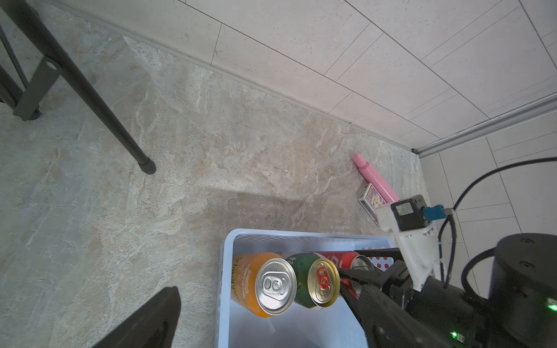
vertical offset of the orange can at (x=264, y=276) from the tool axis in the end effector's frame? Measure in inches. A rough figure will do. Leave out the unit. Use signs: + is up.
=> -4
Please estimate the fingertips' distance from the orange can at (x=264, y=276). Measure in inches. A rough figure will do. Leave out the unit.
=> 5
